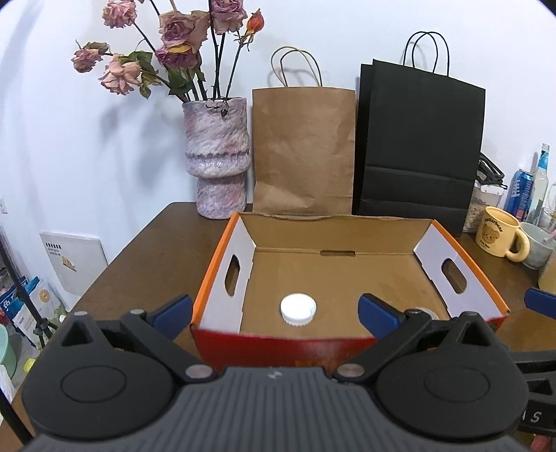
<question>Does pixel column 300, row 227 sit beyond the 0.5 metres mark from the camera?
[a] No
[b] Yes</question>
<answer>a</answer>
<question>the depth at pixel column 456, row 169?
[a] 0.233 metres
[b] 1.274 metres
[c] 0.723 metres
[d] 0.410 metres</question>
<answer>d</answer>
<question>What's the depth to pixel column 377, row 366?
[a] 0.028 metres
[b] 0.061 metres</question>
<answer>b</answer>
<question>In this picture, how far from the camera is pixel column 66, row 281?
[a] 2.826 metres
[b] 0.489 metres
[c] 1.575 metres
[d] 0.877 metres</question>
<answer>d</answer>
<question>From where the camera stands, is pixel column 272, row 46 or pixel column 73, row 114 closer?
[a] pixel column 73, row 114
[b] pixel column 272, row 46</question>
<answer>b</answer>
<question>Estimate how far pixel column 66, row 281 lies from pixel column 175, row 82 in the physical scene.
[a] 1.032 metres
[b] 0.574 metres
[c] 3.336 metres
[d] 1.855 metres</question>
<answer>a</answer>
<question>How far is pixel column 300, row 227 to pixel column 272, row 46?
[a] 0.386 metres
[b] 0.233 metres</question>
<answer>a</answer>
<question>From the camera, how far is pixel column 175, row 82?
[a] 0.109 metres
[b] 0.392 metres
[c] 0.206 metres</question>
<answer>b</answer>
